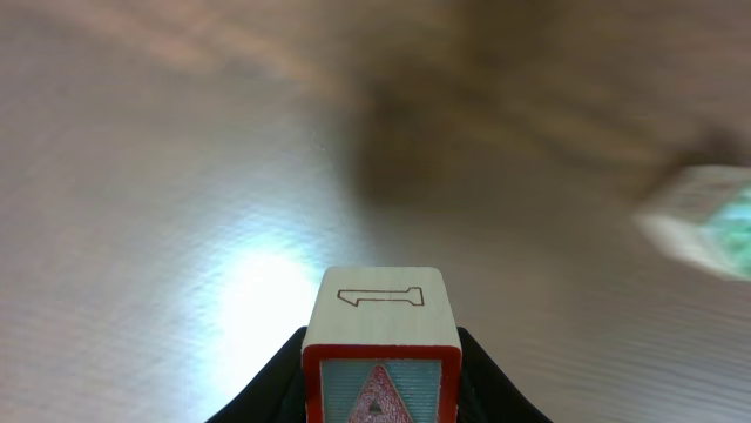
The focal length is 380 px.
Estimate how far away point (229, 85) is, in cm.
14.5
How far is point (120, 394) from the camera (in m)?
0.169
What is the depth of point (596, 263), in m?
0.167
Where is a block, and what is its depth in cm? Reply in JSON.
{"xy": [381, 347], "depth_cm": 7.1}
